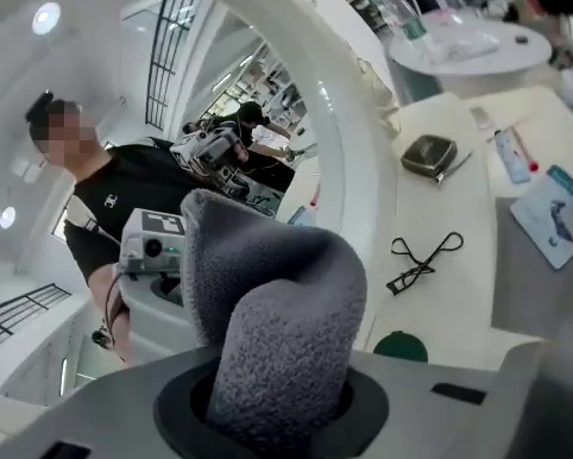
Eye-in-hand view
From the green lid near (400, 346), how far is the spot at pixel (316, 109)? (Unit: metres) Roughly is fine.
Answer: 0.27
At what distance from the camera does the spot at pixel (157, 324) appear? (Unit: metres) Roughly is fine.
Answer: 0.08
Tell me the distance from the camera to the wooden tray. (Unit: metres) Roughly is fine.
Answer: wooden tray not found
